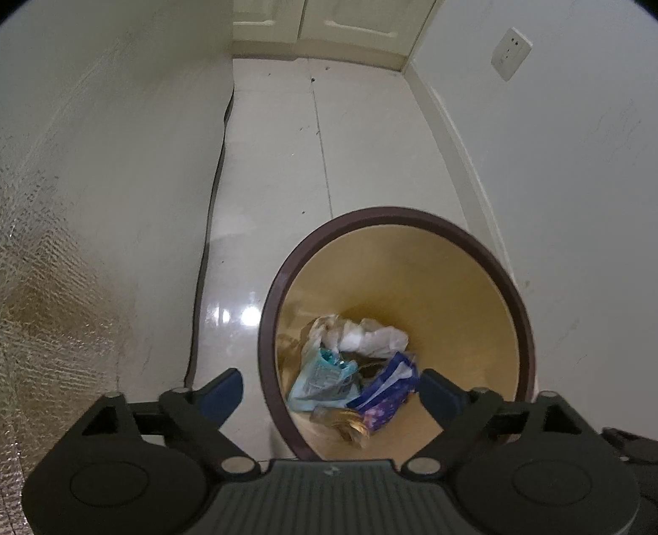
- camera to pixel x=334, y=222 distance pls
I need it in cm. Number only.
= 23.5
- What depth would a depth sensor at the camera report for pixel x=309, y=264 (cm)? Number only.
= 23.6
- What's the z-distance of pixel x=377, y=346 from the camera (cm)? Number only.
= 40.1
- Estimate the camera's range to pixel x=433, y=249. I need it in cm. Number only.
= 30.2
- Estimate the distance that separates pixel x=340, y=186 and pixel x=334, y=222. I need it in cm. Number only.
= 37.8
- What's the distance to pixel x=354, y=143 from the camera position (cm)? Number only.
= 65.6
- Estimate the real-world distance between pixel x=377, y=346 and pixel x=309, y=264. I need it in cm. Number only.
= 21.0
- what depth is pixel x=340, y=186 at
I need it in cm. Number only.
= 59.2
